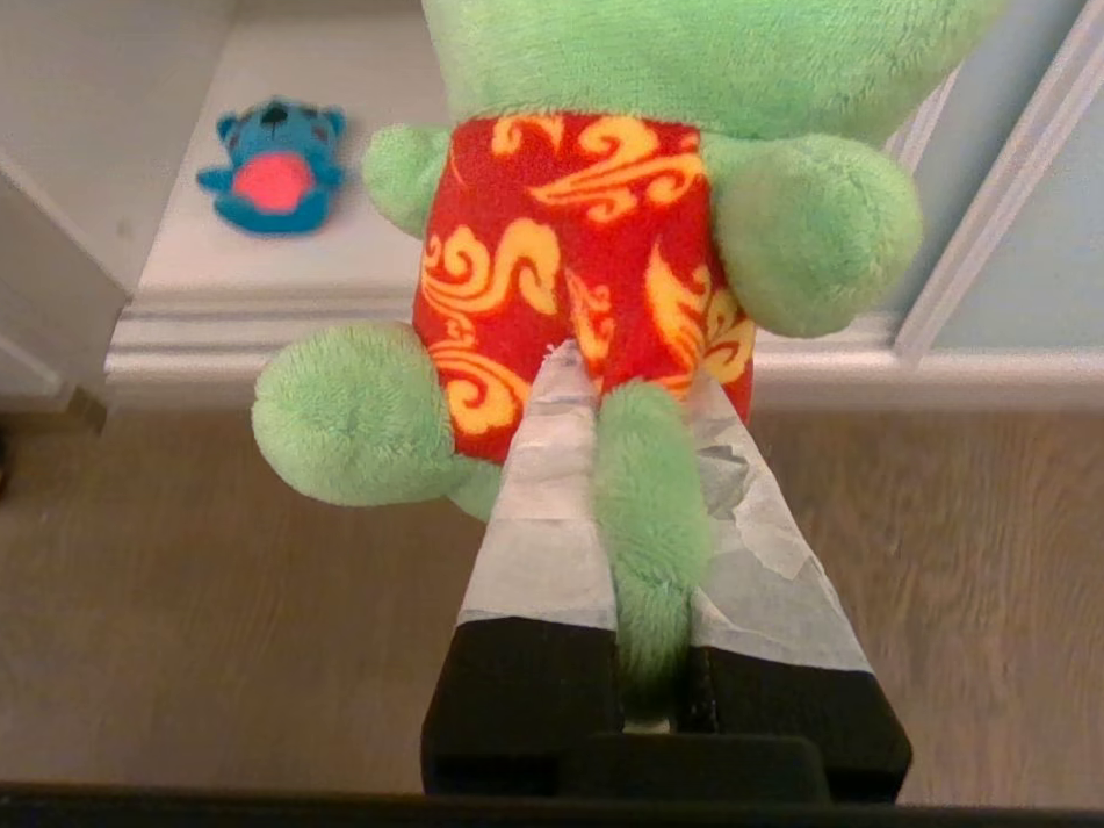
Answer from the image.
Q: Passing an item from the spot of the green frog plush at (657,204) to the spot of the blue plush at (275,187), which image direction does it move: left or right?
A: left
Q: Which side of the green frog plush at (657,204), right or left from the camera's view, is farther from the blue plush at (275,187) for a hand to reach in?
A: right
Q: Suppose the lens is sharp at the distance of the green frog plush at (657,204). Is the blue plush at (275,187) blurry from being behind the focus or in front of the focus?
A: behind the focus
